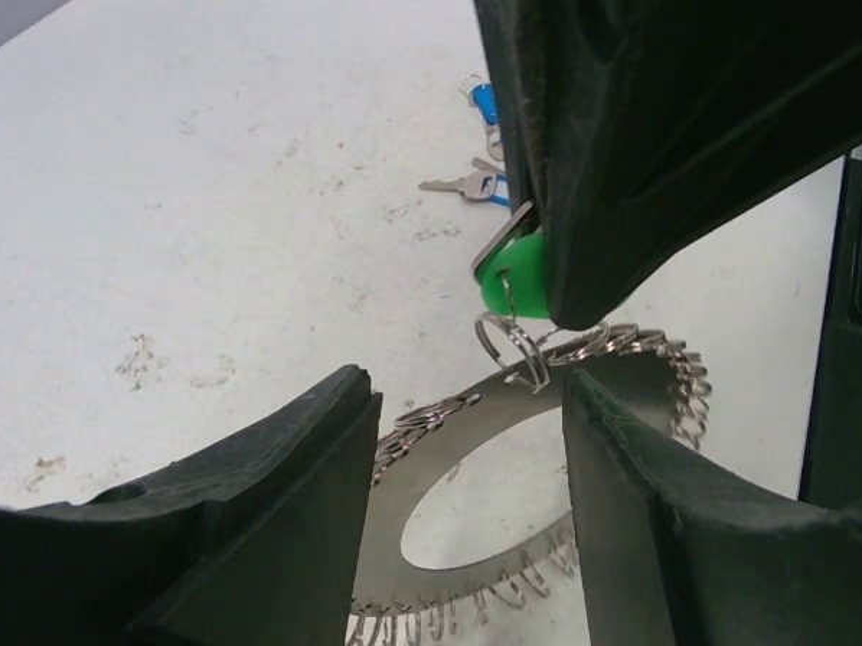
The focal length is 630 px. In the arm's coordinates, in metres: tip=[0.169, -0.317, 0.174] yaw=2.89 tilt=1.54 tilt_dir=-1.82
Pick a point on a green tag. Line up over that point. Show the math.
Green tag: at (522, 257)
Where the gripper would land: (483, 568)
Error right in the picture: about 0.013 m
Error up in the picture: about 0.007 m
Picture right, in the arm's axes = (cos(yaw), sin(yaw)) = (cos(2.89), sin(2.89)) = (-0.969, 0.249)
Picture up, in the arm's axes = (-sin(yaw), cos(yaw)) = (-0.249, -0.969)
Move = error right * picture right + error up * picture up = 0.013 * (-0.969, 0.249) + 0.007 * (-0.249, -0.969) = (-0.014, -0.004) m
New position = tip + move = (0.169, -0.317) + (-0.014, -0.004) = (0.155, -0.321) m
Length of the move = sqrt((-0.014)^2 + (-0.004)^2) = 0.015 m
Lined up already (within 0.02 m)? 0.015 < 0.02, so yes
